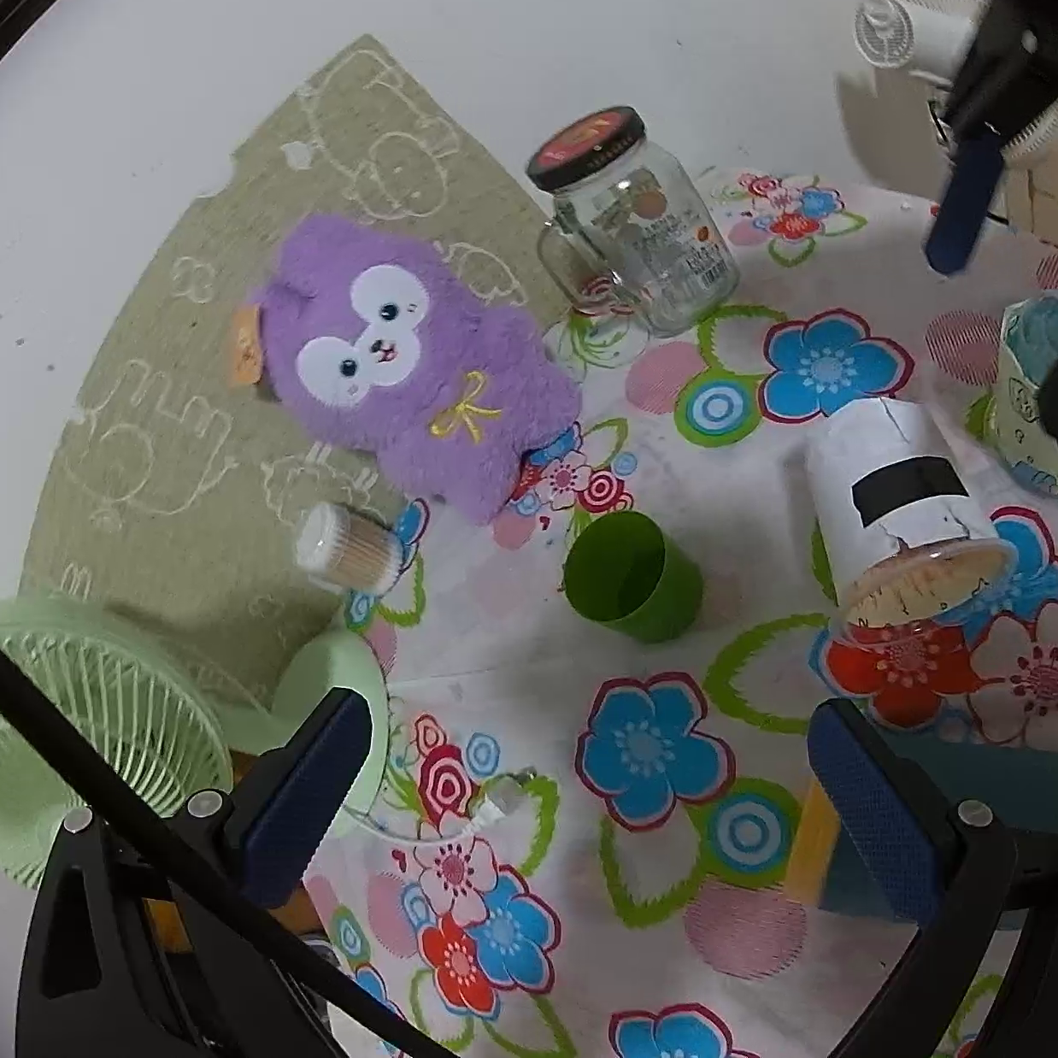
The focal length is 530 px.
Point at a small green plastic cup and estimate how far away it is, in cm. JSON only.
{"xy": [625, 578], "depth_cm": 26.6}
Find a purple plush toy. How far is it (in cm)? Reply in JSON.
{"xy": [384, 354], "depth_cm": 27.2}
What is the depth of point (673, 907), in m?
0.20
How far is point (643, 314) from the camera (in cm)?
31.7
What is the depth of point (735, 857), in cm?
19.3
